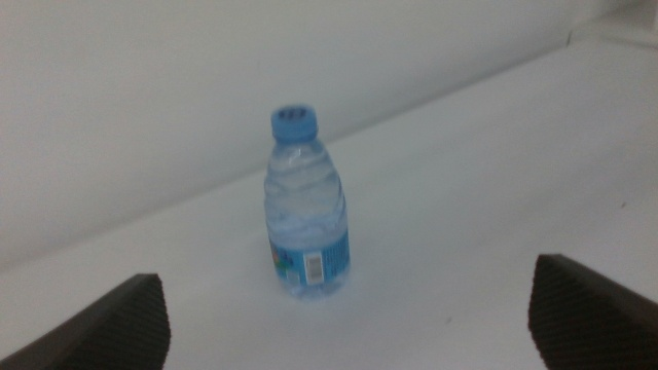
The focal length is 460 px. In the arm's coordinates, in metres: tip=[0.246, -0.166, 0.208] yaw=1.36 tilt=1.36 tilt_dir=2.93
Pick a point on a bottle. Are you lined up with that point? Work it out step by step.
Bottle: pixel (304, 198)
Going straight down, the gripper lands: below the picture
Offset right in the picture ≈ -0.025 m
Offset up in the picture ≈ 0.194 m
Picture right, in the arm's axes = (cos(yaw), sin(yaw)) = (cos(1.36), sin(1.36)) = (0.209, 0.978)
Picture up, in the arm's axes = (-sin(yaw), cos(yaw)) = (-0.978, 0.209)
Move = offset right * picture right + offset up * picture up = -0.025 * (0.209, 0.978) + 0.194 * (-0.978, 0.209) = (-0.195, 0.016) m
New position = tip + move = (0.246, -0.166) + (-0.195, 0.016) = (0.051, -0.150) m
Distance to move = sqrt((-0.195)^2 + 0.016^2) = 0.196 m
Lined up (within 0.02 m)? 0.196 >= 0.02, so no
